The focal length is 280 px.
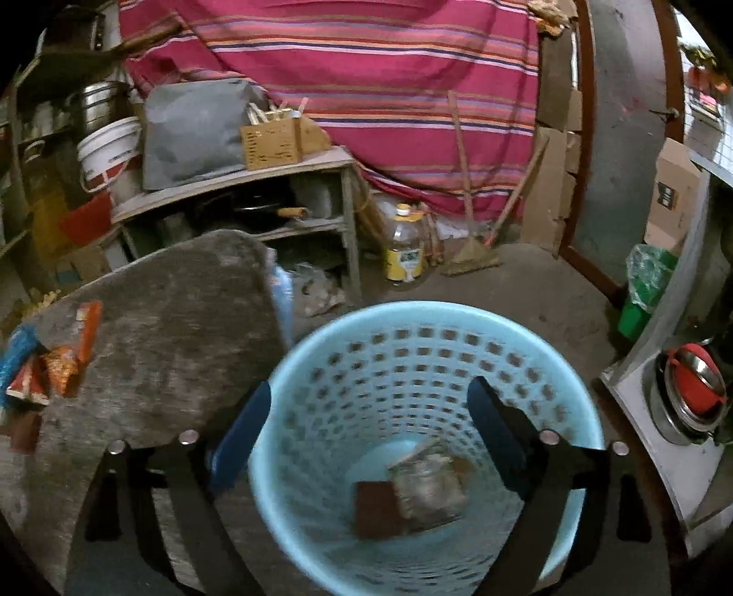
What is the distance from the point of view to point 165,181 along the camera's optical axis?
2.409ft

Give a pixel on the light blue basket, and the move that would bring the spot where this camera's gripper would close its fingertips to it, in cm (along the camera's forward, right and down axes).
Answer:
(426,330), offset (13.9, 5.6, -0.8)

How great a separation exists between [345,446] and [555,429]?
0.233 m

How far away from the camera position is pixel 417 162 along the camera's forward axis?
1088 millimetres

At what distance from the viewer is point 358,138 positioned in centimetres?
97.8

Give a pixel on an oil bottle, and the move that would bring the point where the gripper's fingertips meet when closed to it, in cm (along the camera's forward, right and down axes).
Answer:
[403,248], offset (91.9, 13.5, -23.7)

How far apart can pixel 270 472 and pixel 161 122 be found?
96.1 centimetres

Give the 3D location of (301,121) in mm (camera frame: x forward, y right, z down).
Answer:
(676, -190, -517)

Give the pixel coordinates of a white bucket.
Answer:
(108, 147)

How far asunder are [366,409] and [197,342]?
0.197 m

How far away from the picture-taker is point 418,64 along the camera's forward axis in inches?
32.31

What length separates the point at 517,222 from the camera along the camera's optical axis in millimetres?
1354

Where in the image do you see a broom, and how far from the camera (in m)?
(472, 248), 1.223 m

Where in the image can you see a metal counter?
[640, 396]

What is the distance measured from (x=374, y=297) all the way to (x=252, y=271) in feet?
2.437

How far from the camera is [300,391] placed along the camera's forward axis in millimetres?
210

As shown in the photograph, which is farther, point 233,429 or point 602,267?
point 602,267

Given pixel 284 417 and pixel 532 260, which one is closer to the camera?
pixel 284 417

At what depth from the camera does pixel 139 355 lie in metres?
0.226

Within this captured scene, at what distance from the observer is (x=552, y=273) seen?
120.0cm

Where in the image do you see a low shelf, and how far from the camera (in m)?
(229,184), 0.645 m

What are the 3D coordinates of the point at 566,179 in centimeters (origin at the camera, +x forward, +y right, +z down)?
(109.3, 103.0, -63.2)

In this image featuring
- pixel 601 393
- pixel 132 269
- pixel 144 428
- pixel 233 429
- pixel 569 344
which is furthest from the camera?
pixel 569 344
